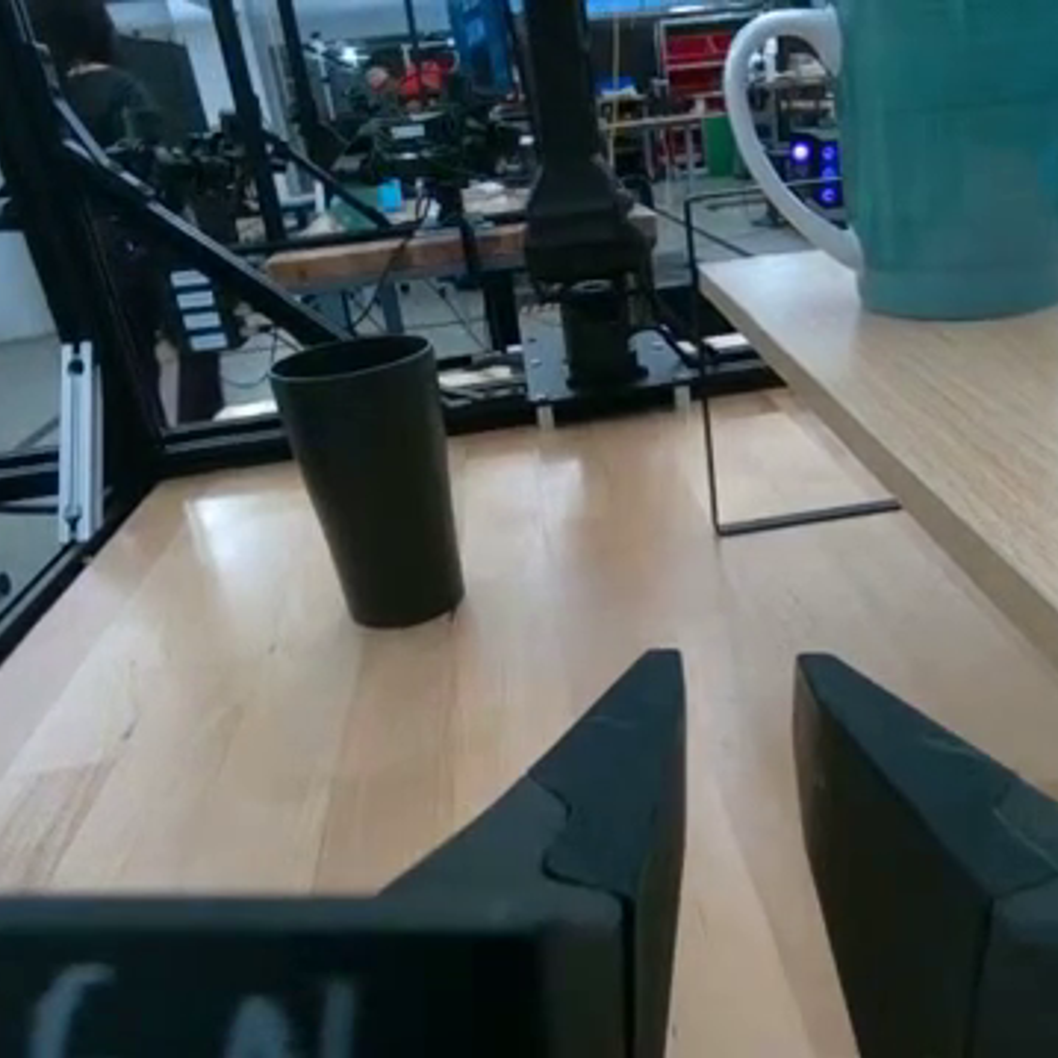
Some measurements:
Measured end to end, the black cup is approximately 146 millimetres.
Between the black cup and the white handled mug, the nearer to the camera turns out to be the white handled mug.
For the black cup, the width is 65 millimetres.
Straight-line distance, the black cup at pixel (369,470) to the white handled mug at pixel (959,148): 288 millimetres.
